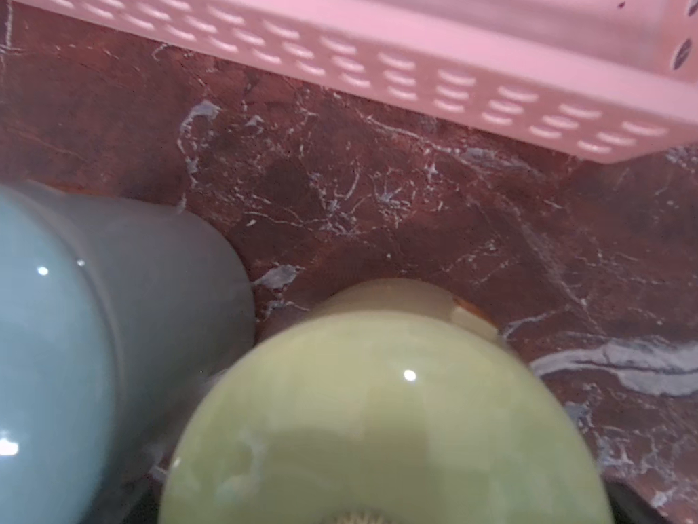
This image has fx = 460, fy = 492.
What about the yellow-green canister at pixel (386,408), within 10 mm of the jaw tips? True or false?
False.
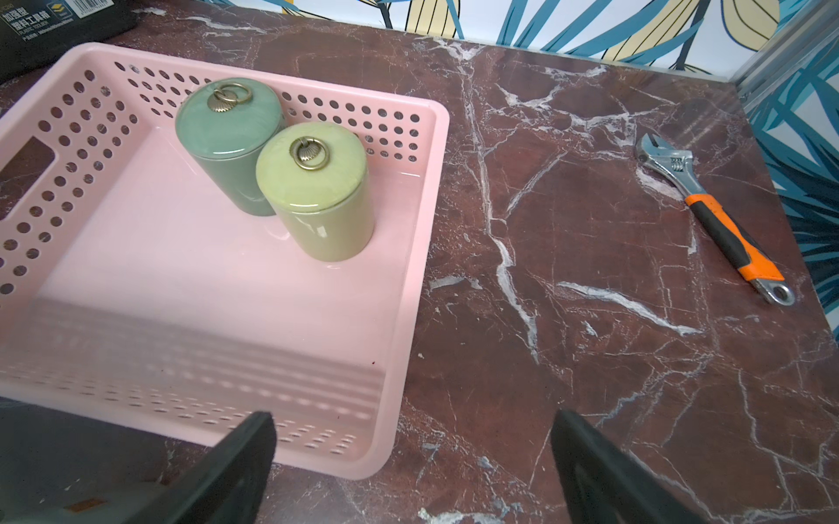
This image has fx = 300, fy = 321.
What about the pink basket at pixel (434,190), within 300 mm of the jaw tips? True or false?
True.
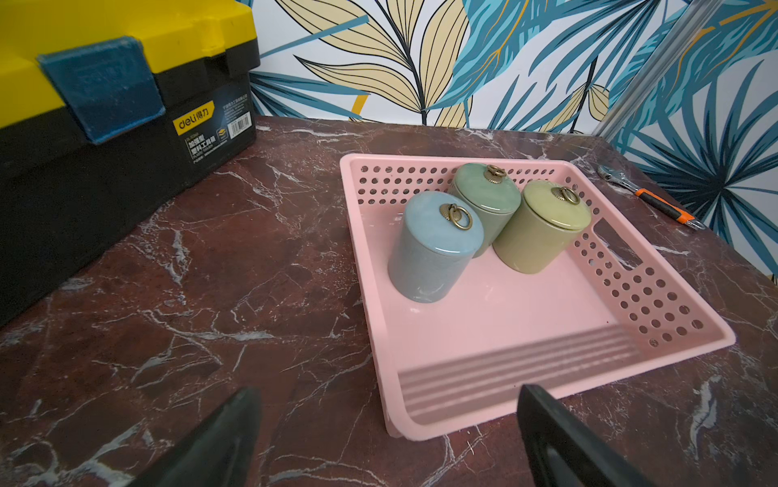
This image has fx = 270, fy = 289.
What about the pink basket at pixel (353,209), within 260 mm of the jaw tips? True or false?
True.
